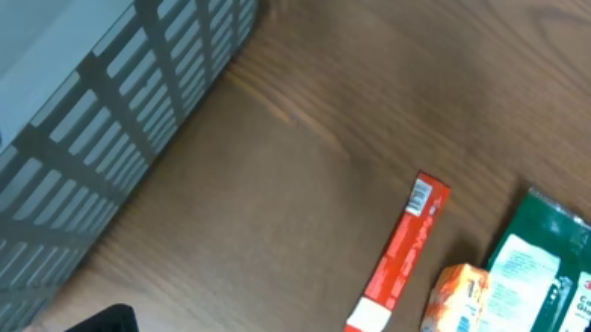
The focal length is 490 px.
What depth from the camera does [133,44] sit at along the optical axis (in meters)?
0.242

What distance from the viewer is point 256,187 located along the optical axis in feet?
1.430

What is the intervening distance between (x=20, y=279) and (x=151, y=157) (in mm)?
118

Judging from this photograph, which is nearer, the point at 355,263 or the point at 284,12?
the point at 355,263

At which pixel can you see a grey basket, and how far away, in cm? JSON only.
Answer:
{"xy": [44, 56], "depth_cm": 20.7}

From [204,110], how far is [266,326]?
0.194 meters

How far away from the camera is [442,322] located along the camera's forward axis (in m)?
0.366

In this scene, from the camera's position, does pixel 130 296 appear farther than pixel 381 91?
No

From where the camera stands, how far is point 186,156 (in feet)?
1.443

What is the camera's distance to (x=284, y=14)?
0.479 metres

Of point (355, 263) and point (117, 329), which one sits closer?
point (117, 329)

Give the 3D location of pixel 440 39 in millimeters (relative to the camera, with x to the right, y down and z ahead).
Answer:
(148, -128, 482)

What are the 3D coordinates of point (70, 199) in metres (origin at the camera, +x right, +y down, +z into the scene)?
(-0.123, 0.019, 0.291)

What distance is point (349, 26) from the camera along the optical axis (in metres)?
0.480

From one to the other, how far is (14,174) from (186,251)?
215mm

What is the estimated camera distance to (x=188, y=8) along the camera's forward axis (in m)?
0.270

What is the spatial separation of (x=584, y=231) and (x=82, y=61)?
0.406m

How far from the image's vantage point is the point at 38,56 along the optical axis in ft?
0.676
